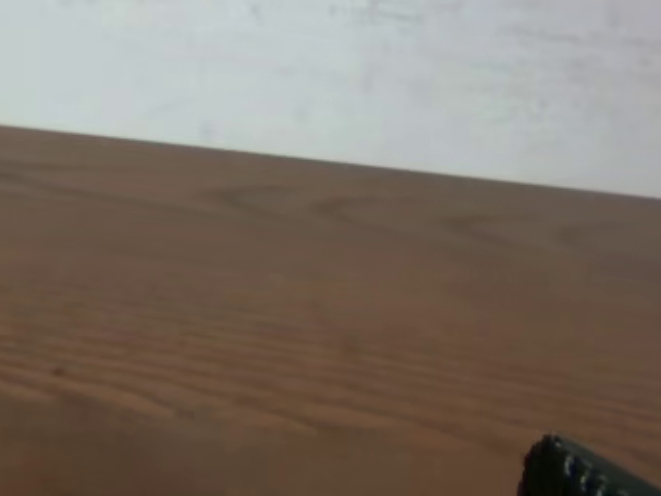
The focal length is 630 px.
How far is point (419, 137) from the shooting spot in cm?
62.1

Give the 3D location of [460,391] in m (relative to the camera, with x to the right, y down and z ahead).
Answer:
(0.072, 0.081, 0.370)

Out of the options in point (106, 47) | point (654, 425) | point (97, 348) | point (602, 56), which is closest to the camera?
point (97, 348)

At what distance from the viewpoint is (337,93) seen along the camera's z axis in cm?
59.1

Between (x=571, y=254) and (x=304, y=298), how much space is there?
24.2 centimetres

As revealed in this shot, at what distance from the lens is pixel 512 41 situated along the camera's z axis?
0.58 m

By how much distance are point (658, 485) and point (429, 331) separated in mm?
141

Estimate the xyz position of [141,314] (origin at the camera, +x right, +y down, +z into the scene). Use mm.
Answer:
(-117, 41, 374)

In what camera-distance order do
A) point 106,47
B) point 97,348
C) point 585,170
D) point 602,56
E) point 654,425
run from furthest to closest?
point 585,170, point 602,56, point 106,47, point 654,425, point 97,348

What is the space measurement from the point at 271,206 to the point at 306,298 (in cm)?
12.7

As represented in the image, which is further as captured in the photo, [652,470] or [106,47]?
[106,47]

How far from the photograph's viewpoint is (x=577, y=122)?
0.63m

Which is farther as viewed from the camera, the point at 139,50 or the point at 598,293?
the point at 139,50

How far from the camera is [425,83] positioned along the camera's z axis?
0.59 metres

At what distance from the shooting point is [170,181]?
0.53m

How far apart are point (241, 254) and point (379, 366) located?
5.37 inches

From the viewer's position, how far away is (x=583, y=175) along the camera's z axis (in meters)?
0.66

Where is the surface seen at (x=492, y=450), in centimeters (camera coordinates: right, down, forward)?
(8.1, 10.4, 33.6)

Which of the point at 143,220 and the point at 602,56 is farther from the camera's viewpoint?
the point at 602,56

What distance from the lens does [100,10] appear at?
534 mm

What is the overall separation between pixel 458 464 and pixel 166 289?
0.665ft

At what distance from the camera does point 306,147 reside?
2.018 feet

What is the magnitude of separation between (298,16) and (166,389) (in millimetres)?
366
